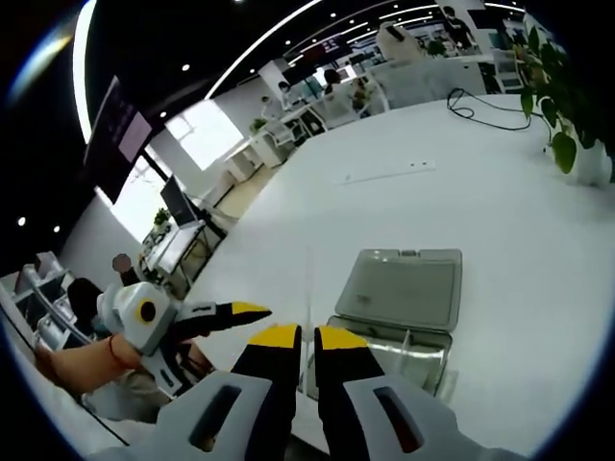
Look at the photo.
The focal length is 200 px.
Say the depth of the surface at 459,152. Answer in a sentence.
The surface at 459,152 has a depth from the camera of 37.4 centimeters.

In three-dimensional space, how far apart are the surface at 453,170 and the surface at 186,166? Answer in a sentence.
The straight-line distance between the surface at 453,170 and the surface at 186,166 is 518.9 centimeters.

Depth of the surface at 170,160 from the viewer? Answer in a sentence.
From the lens, the surface at 170,160 is about 379.7 centimeters away.

How far from the camera would you say the surface at 295,142 is? Answer in a sentence.
The surface at 295,142 sits 356.0 centimeters from the camera.

Is the surface at 338,139 further away from the camera than the surface at 453,170? (Y/N)
Y.

At what distance from the camera does the surface at 186,166 appear? Answer in a sentence.
The camera is separated from the surface at 186,166 by 410.1 centimeters.

Judging from the image, how far is the surface at 338,139 from the surface at 437,213? Answer in a sentence.
The actual distance between the surface at 338,139 and the surface at 437,213 is close to 69.3 centimeters.

